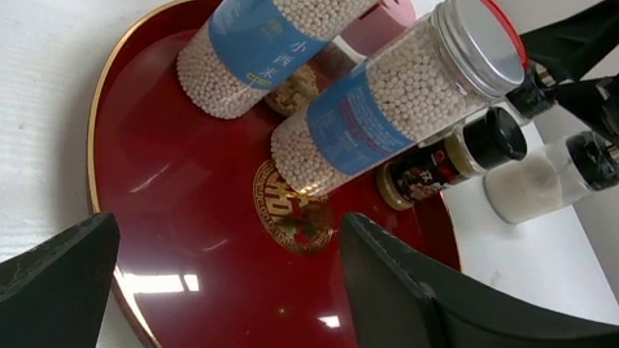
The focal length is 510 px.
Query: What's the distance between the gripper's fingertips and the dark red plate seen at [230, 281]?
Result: Something like 141mm.
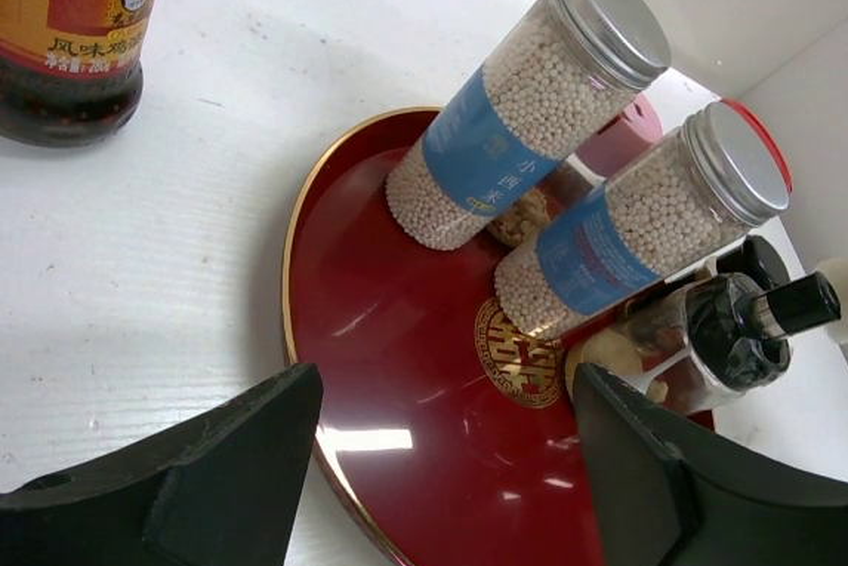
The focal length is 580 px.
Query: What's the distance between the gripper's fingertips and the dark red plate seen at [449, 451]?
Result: Something like 136mm.
